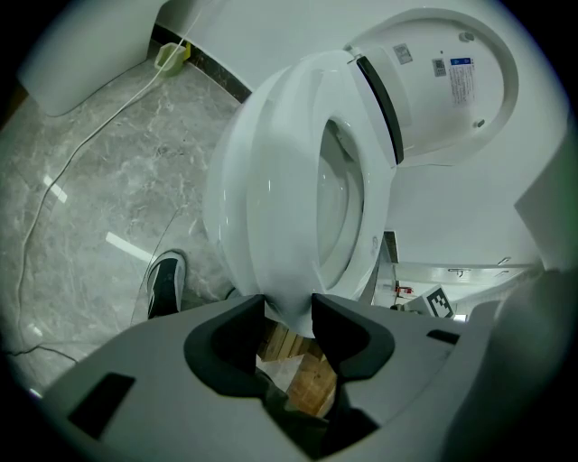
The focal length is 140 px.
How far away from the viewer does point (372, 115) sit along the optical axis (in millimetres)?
226

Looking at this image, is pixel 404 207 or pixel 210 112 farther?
pixel 404 207

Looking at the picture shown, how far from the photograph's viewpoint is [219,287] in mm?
461

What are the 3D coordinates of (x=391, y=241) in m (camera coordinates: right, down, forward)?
(1.047, 0.127, 1.185)

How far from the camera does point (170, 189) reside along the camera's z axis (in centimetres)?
35.9

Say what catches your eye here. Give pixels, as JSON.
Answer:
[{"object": "lid", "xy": [443, 80]}]

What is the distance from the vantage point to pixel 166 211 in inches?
13.89

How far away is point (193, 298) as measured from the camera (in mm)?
394

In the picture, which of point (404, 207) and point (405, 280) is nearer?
point (404, 207)

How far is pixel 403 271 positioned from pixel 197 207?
2.657 m

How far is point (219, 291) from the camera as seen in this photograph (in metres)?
0.462

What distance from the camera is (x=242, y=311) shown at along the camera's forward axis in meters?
0.066

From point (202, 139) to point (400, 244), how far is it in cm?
174.3

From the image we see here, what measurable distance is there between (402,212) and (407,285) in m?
3.018

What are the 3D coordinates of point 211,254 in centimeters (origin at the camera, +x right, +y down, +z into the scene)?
(-27.3, 9.1, 45.1)

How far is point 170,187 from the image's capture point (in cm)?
35.8

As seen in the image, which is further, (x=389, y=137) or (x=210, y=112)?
(x=210, y=112)

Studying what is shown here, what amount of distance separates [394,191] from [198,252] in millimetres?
1034
